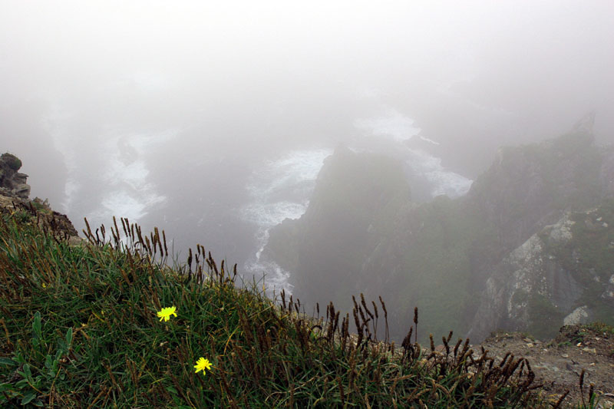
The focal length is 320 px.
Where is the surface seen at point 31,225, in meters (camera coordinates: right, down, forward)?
(-4.31, 0.34, 5.08)

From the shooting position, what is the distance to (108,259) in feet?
13.3

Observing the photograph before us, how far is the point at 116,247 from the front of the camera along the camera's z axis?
14.3 ft

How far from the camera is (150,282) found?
11.3ft

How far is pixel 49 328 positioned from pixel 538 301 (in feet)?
168

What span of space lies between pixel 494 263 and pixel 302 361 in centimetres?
6960

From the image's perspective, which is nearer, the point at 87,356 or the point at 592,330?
the point at 87,356

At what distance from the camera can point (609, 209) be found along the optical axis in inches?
1852

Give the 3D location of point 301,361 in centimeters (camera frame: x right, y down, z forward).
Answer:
(-5, 142, 294)

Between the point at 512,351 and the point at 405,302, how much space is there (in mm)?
58576

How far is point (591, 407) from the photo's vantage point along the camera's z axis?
2475mm

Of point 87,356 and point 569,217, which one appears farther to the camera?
point 569,217

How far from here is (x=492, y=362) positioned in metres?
2.63

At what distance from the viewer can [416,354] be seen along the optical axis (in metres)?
3.06

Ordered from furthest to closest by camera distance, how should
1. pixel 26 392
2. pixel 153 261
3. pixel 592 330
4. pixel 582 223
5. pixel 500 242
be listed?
1. pixel 500 242
2. pixel 582 223
3. pixel 592 330
4. pixel 153 261
5. pixel 26 392

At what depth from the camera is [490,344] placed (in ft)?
29.3

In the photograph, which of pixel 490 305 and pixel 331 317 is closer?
pixel 331 317

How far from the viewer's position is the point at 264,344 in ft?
8.95

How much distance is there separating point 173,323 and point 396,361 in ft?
7.29

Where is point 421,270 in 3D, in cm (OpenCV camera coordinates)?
(2316, 1332, 6544)

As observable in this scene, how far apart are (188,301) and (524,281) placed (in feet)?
174

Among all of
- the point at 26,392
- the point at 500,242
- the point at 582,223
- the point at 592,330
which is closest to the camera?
the point at 26,392

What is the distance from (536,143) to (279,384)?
9143 centimetres
